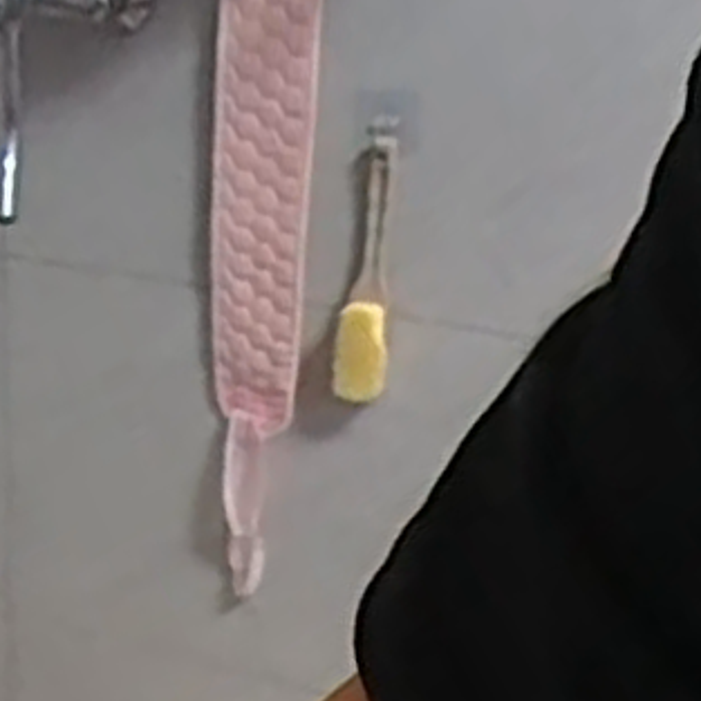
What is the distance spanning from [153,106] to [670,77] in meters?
0.37

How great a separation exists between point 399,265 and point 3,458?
17.70 inches

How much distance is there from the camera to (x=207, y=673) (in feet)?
4.33

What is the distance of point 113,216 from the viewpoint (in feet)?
3.96

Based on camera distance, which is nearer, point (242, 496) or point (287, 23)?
point (287, 23)

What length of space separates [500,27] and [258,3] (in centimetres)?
17.4

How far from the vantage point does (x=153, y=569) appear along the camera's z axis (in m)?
1.43

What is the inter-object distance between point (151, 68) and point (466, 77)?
0.23 m

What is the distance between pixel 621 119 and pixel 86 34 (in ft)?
1.26

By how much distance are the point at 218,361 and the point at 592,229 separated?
0.32 m

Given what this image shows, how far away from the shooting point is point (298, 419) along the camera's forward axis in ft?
4.09

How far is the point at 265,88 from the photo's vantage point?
1172 millimetres

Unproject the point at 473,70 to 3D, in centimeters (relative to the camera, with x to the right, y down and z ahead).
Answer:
(8.3, -19.2, 111.1)

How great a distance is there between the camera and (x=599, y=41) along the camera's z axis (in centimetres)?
108.0

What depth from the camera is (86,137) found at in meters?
1.17

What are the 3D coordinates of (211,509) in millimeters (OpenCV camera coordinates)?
(-122, 139, 1338)

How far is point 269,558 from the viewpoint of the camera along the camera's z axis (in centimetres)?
128.2

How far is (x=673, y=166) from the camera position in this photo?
1.056 ft

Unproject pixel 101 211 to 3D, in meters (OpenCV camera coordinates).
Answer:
(-0.195, -0.109, 1.202)
